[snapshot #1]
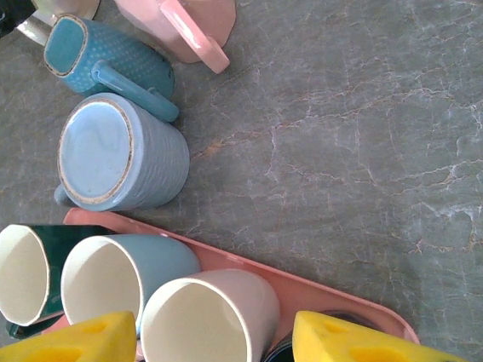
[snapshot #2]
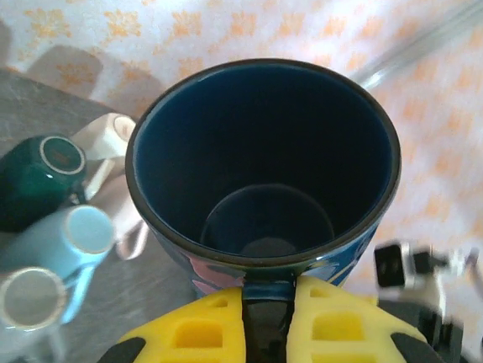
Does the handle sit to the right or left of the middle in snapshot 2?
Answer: left
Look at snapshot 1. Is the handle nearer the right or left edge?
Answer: left
